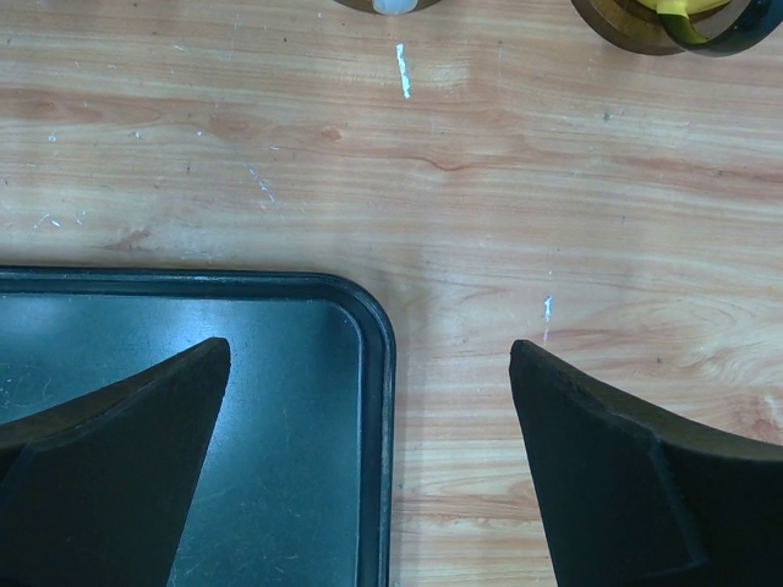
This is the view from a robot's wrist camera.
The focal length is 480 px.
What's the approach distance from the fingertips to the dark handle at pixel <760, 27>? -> Approx. 3.8 inches.
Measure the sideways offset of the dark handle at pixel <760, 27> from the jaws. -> Roughly 5.4 inches right for the dark handle at pixel <760, 27>.
